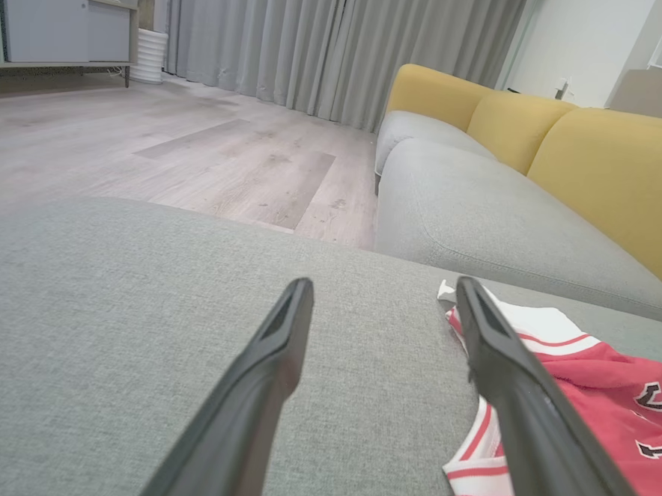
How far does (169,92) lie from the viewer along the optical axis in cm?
276.3

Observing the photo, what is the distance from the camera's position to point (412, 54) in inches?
124.96

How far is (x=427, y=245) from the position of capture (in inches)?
23.98

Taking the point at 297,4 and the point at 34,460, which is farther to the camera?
the point at 297,4

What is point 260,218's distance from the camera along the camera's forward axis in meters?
1.286

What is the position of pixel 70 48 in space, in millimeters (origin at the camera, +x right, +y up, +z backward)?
(-1319, 1020, -2023)

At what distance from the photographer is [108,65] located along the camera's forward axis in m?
2.308

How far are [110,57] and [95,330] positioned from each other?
2652mm

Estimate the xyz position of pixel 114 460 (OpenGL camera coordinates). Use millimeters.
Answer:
(-95, -94, -168)

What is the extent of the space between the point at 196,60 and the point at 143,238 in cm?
360.7

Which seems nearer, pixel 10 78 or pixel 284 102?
pixel 10 78

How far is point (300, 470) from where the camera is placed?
17.5 centimetres

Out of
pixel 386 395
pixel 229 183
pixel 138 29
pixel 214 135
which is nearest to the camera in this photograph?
pixel 386 395

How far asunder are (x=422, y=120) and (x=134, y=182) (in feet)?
5.245

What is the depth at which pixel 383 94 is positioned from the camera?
333.8cm

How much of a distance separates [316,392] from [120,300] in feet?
0.480

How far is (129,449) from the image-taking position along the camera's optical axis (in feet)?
0.567
